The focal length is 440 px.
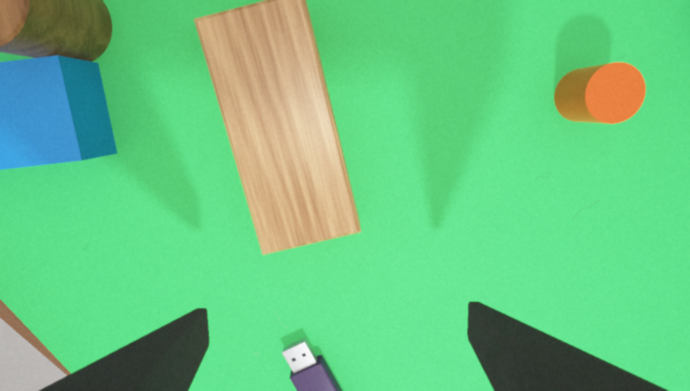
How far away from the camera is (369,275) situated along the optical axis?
200 mm

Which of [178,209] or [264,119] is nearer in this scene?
[264,119]

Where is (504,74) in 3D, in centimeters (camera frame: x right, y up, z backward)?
(6.7, 5.1, -18.3)

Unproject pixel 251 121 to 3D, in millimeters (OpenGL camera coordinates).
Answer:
(-35, 28, -166)

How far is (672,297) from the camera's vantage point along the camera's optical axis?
0.663ft

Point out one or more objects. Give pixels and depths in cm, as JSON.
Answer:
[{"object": "cylinder", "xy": [55, 28], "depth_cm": 14.6}, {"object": "block", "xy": [280, 122], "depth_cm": 16.6}, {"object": "cap", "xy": [600, 94], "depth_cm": 16.0}]

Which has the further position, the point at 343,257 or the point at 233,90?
the point at 343,257

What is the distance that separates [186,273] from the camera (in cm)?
20.0

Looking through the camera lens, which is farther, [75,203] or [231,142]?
[75,203]

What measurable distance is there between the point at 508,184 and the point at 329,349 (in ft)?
0.367

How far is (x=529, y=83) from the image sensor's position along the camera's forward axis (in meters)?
0.183

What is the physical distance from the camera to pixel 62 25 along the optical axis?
0.148 m

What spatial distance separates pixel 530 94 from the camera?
18.4 cm

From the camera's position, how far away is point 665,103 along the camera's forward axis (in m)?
0.185

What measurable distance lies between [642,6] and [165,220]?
8.66 inches

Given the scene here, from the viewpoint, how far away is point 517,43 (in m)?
0.180

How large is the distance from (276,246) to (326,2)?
0.101 m
